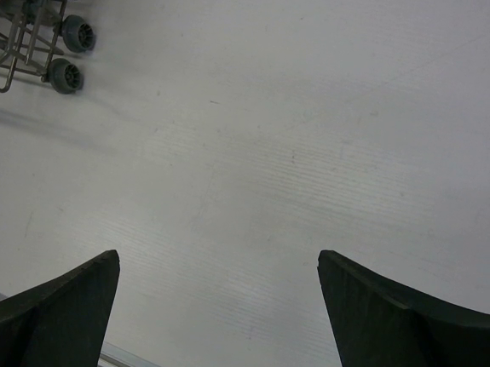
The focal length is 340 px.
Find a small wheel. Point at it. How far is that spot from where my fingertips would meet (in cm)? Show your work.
Where the fingertips would meet: at (217, 259), depth ≈ 14.9 cm
Small wheel: at (77, 34), depth ≈ 34.0 cm
Forward = object depth − fingertip depth = 34.0 − 14.9 = 19.1 cm
Right of the fingertips ≈ -14.5 cm
Down from the fingertips ≈ -20.0 cm
Total distance = √(forward² + right² + down²) = √(19.1² + (-14.5)² + (-20.0)²) = 31.2 cm
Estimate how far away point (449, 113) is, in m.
0.282
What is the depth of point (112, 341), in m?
0.345
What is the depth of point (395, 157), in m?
0.291
